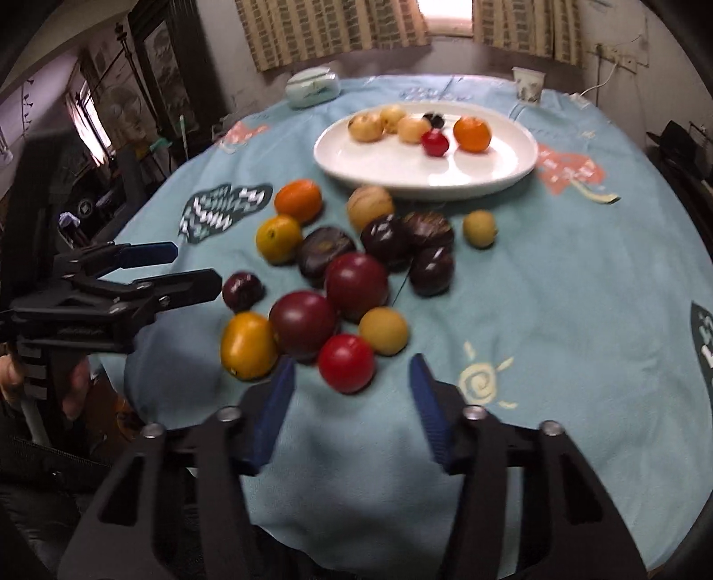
1. Would you say the orange @ (298, 200) is farther from the viewer than the small yellow fruit @ (382, 327), or closer to the viewer?
farther
2. Quick check: is the red fruit @ (347, 365) less than 2 inches wide? Answer yes or no.
yes
3. depth check: moving the orange @ (298, 200) to the red fruit @ (347, 365), does it go closer to the camera or farther from it?
closer
4. To get the orange @ (298, 200) onto the red fruit @ (347, 365), is the required image direction down or up?
down
5. The small yellow fruit @ (382, 327) remains still. In the picture, must the orange @ (298, 200) travel down or up to get to it?
down
